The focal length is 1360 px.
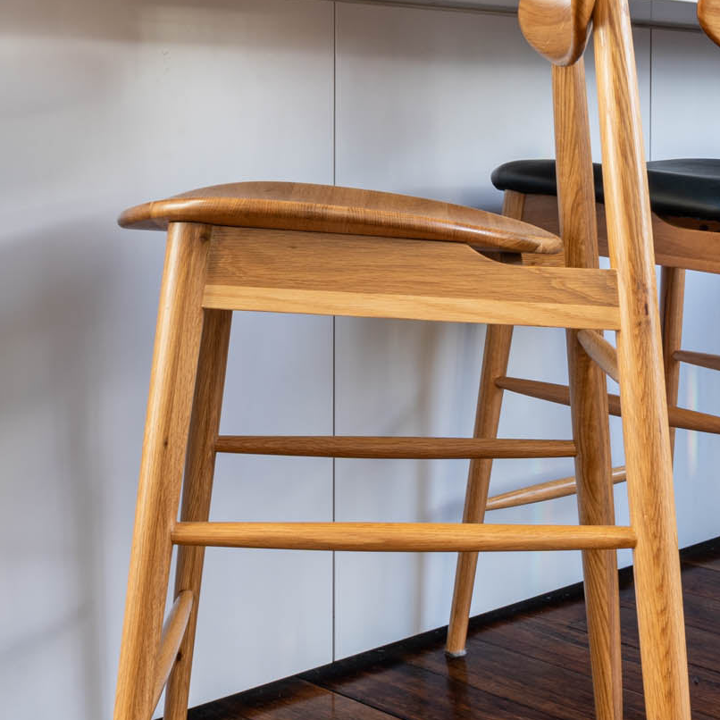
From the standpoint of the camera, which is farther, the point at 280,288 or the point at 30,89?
the point at 30,89

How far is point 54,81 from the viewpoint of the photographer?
4.37ft

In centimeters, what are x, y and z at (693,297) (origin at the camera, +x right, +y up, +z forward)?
(53, 10, 212)

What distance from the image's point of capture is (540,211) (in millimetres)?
1584

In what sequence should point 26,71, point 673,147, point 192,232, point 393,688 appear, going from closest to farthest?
1. point 192,232
2. point 26,71
3. point 393,688
4. point 673,147

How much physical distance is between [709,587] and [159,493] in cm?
123

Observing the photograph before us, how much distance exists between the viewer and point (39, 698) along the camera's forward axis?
1.37m

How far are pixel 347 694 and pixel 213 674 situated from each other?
0.16 meters

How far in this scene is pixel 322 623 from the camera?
1.64 meters

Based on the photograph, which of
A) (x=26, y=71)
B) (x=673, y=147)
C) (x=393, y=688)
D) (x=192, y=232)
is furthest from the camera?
(x=673, y=147)

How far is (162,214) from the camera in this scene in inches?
37.8

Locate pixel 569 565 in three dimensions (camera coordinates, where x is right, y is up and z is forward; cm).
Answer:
(31, -30, 195)

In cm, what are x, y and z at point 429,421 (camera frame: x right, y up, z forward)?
(9, -8, 174)

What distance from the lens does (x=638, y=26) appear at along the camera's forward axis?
6.38 ft

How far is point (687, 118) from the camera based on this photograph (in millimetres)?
2050

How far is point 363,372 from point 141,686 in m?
0.75

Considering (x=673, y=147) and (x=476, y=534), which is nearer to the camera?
(x=476, y=534)

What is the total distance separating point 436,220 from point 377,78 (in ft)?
2.25

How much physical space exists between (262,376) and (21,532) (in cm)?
33

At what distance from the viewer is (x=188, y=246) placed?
3.12 feet

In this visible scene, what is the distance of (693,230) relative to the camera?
1.48 m

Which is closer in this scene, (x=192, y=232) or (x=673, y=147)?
(x=192, y=232)

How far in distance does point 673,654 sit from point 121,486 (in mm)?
661
